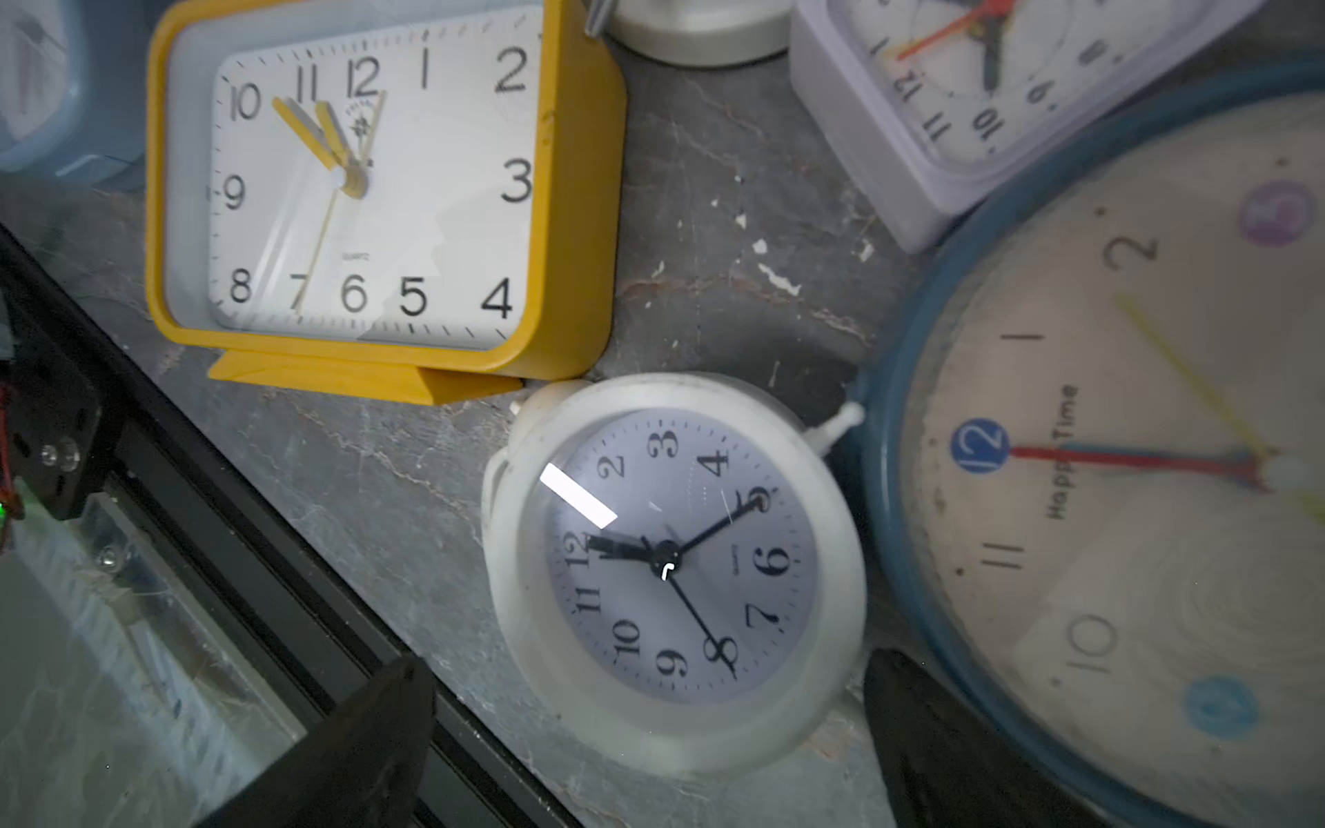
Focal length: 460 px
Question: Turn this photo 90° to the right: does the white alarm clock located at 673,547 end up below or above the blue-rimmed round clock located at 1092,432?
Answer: above

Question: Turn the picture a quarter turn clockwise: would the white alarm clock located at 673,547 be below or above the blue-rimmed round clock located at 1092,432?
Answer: above

